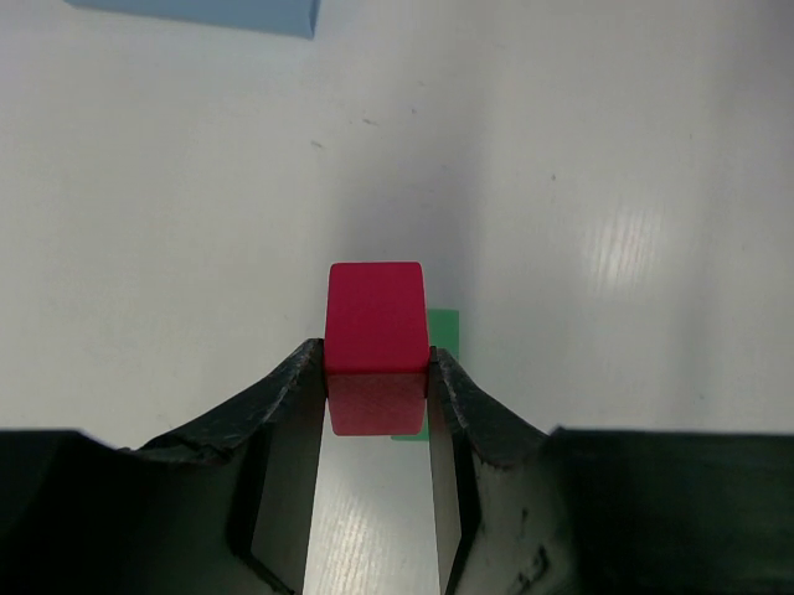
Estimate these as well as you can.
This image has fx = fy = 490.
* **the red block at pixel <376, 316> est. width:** 0.030 metres
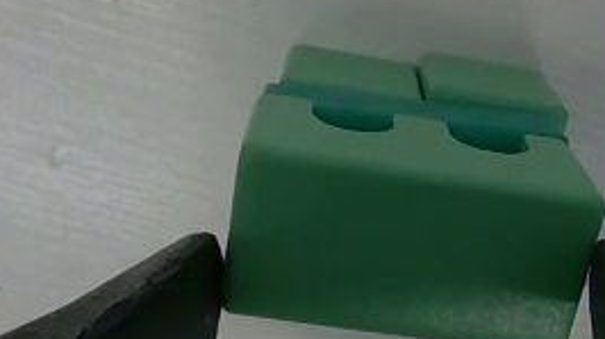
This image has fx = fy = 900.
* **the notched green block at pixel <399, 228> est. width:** 0.039 metres
